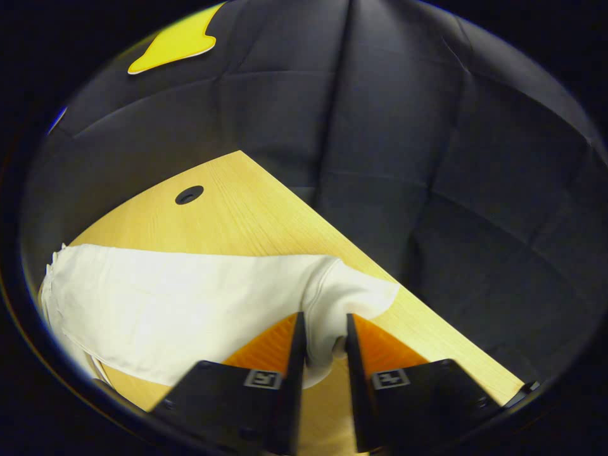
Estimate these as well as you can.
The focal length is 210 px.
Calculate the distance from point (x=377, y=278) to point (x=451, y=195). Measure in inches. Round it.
approximately 14 inches

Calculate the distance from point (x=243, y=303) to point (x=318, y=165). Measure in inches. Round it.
approximately 17 inches

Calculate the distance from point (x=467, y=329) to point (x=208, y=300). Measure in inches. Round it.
approximately 27 inches

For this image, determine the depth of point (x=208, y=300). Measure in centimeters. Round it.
approximately 15 centimeters

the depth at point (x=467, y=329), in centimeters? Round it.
approximately 40 centimeters

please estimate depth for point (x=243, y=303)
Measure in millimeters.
approximately 151 millimeters

